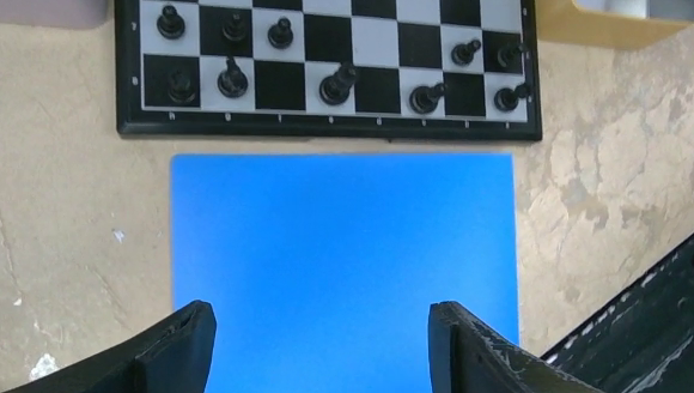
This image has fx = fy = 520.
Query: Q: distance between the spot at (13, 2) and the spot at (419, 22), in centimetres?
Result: approx. 23.5 centimeters
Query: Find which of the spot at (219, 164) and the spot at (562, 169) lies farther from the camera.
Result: the spot at (562, 169)
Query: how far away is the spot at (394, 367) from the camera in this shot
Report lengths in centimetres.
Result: approx. 32.9 centimeters
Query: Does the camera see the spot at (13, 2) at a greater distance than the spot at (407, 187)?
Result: nope
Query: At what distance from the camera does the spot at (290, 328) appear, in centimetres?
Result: approx. 31.7 centimeters
